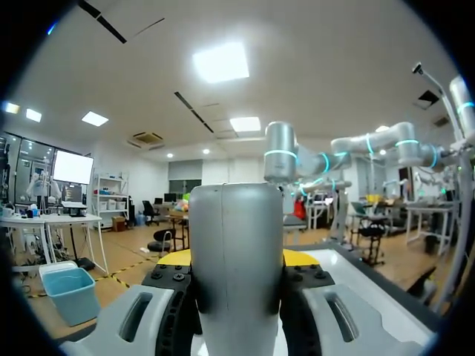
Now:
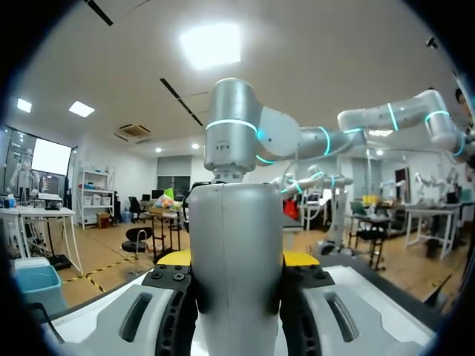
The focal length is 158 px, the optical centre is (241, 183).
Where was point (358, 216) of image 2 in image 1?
[359, 215]
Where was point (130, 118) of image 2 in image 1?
[143, 127]
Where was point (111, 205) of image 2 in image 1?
[126, 209]
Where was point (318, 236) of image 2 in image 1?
[322, 233]
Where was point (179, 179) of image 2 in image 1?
[190, 182]
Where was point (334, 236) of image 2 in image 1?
[336, 233]
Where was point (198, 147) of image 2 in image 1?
[209, 153]
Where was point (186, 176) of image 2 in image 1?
[197, 180]
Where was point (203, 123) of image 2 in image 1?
[214, 131]
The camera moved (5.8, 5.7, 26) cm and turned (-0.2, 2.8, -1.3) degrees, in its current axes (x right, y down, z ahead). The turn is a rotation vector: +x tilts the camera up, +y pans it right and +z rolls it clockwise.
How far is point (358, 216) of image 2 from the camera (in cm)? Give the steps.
Match in image 1: (359, 215)
Lens distortion: too large to triangulate
Depth ≈ 165.3 cm
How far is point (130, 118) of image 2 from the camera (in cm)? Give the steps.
Match in image 1: (143, 127)
Lens distortion: too large to triangulate
Depth ≈ 259.3 cm
